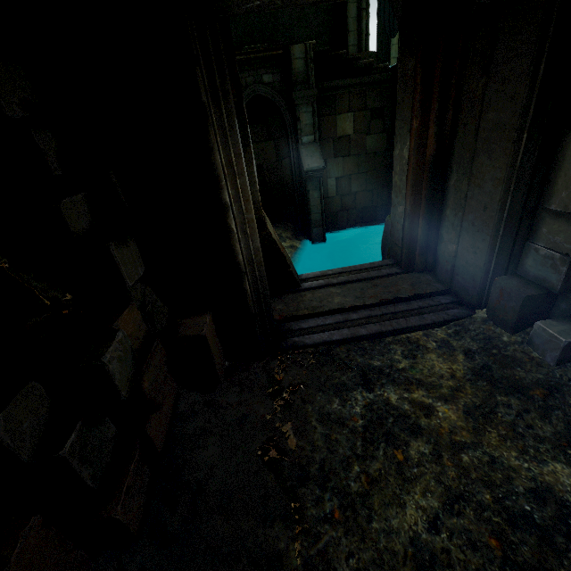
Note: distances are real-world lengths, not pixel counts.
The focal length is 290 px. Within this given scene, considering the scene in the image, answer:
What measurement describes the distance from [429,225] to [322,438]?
3187 mm

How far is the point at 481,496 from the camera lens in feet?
6.30

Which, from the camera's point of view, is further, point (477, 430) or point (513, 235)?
point (513, 235)

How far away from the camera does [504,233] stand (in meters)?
2.98

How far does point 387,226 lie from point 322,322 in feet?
10.7

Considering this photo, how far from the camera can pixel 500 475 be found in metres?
2.02

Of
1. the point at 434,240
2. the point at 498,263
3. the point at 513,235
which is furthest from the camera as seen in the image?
the point at 434,240

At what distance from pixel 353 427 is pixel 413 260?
297cm

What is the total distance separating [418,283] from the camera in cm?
415

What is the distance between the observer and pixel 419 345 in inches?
128

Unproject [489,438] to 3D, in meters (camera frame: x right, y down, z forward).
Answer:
(1.60, 1.20, 2.24)

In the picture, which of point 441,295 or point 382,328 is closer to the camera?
point 382,328

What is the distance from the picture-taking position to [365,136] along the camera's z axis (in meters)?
10.1

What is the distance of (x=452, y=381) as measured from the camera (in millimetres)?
2756

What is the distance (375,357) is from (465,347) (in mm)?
967

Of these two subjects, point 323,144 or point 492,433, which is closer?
point 492,433

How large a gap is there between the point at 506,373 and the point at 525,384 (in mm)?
161

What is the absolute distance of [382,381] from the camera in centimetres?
283

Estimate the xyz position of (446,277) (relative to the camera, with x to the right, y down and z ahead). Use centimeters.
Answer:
(225, -12, 400)

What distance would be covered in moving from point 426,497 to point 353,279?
3.01m

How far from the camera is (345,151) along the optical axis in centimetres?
1031

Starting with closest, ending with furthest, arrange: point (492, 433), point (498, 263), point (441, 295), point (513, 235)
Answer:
1. point (492, 433)
2. point (513, 235)
3. point (498, 263)
4. point (441, 295)

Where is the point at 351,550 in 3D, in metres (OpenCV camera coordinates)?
(0.41, 1.63, 1.76)
